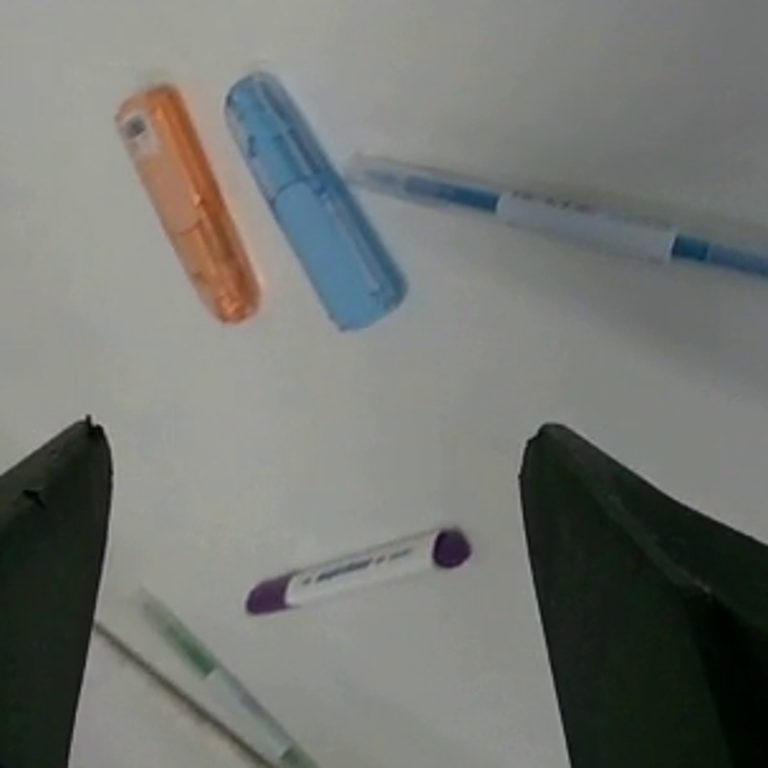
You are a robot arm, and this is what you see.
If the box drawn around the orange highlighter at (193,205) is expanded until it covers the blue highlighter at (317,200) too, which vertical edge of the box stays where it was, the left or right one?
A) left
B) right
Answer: A
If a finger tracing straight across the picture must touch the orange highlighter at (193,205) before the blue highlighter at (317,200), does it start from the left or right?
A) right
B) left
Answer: B
